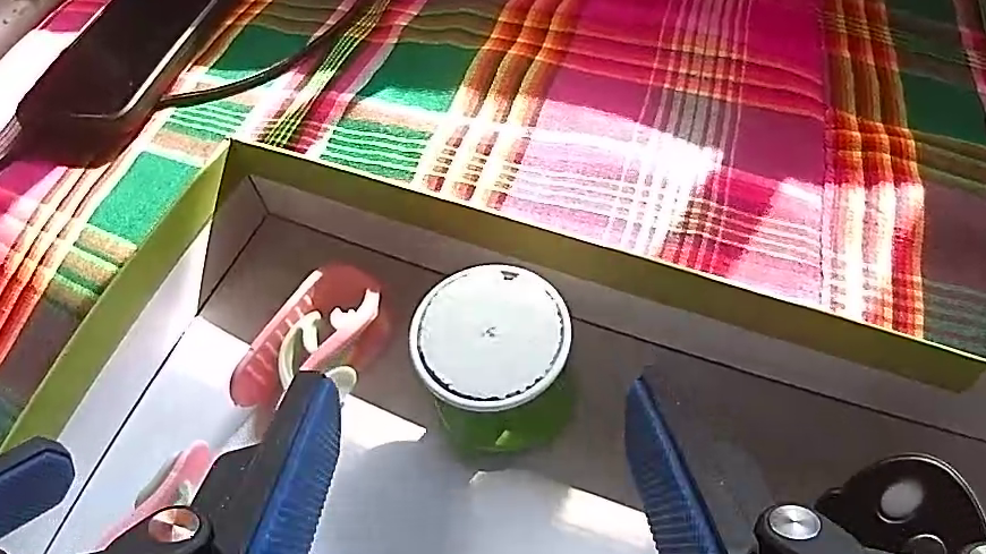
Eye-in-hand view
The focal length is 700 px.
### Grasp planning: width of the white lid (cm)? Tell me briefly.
In reality, the white lid is 3.4 cm wide.

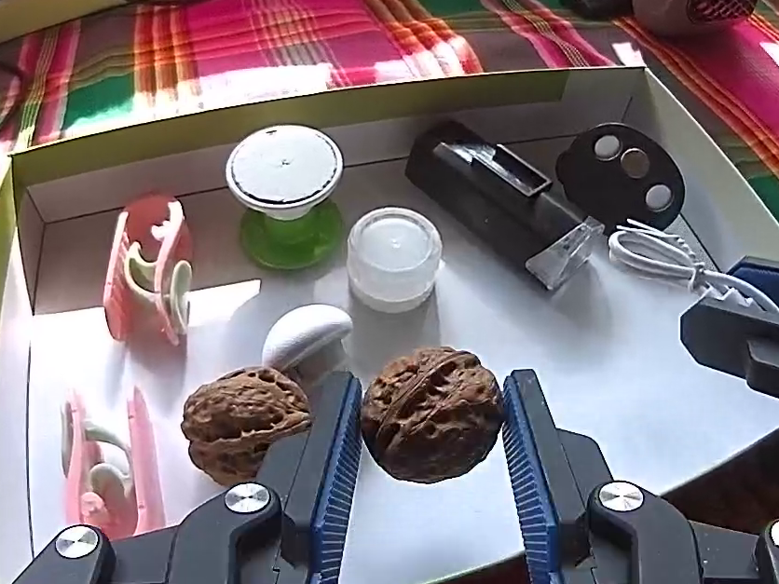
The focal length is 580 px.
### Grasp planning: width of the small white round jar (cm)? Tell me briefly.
In reality, the small white round jar is 2.7 cm wide.

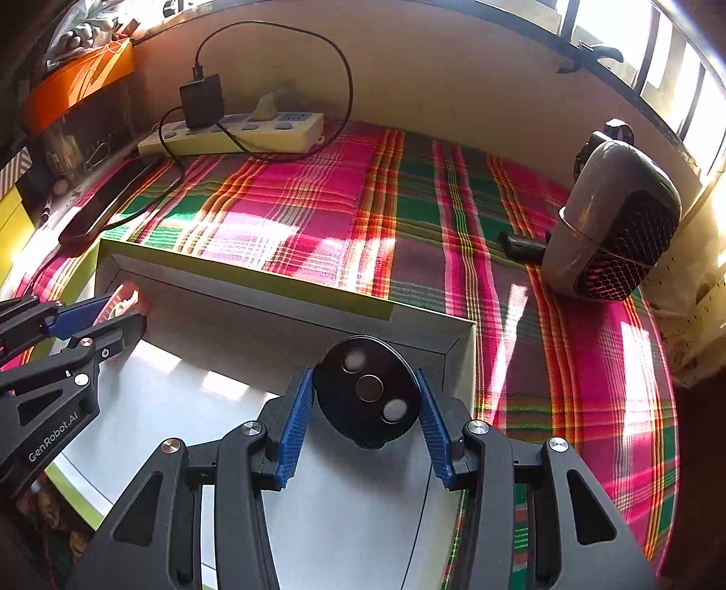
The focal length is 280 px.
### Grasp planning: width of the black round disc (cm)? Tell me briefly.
In reality, the black round disc is 4.5 cm wide.

